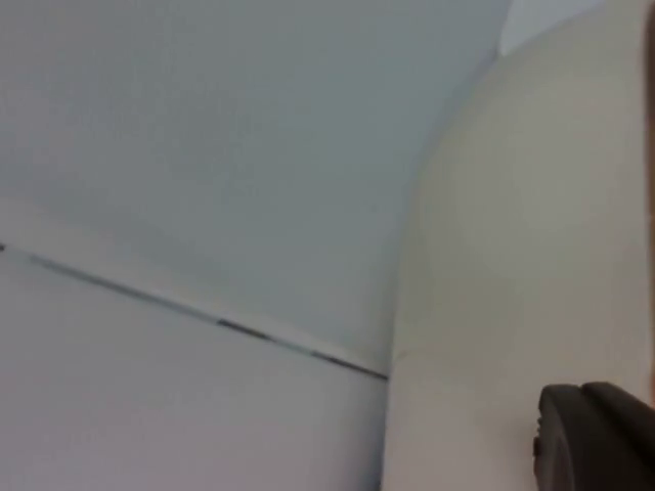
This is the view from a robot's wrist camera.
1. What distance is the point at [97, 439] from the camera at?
~0.330m
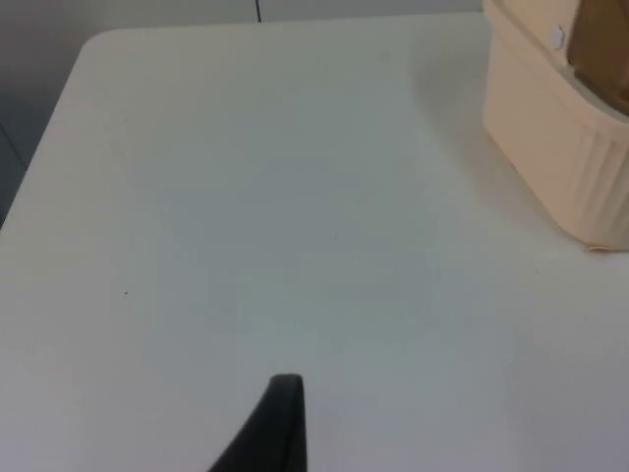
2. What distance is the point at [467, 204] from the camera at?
~0.530m
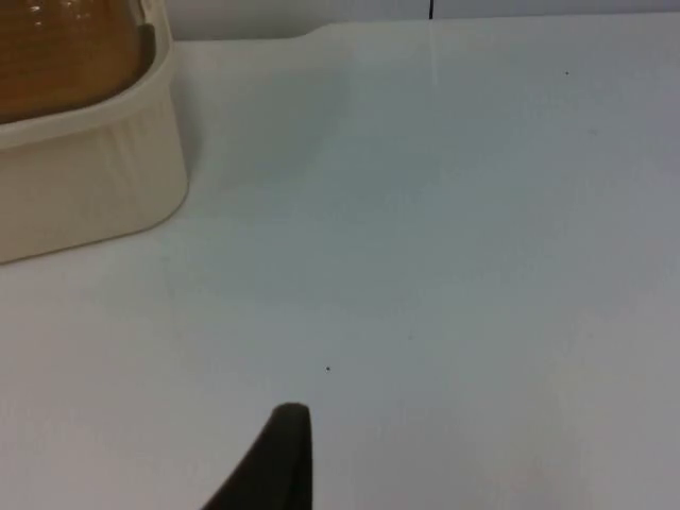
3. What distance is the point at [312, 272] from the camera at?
~0.509m
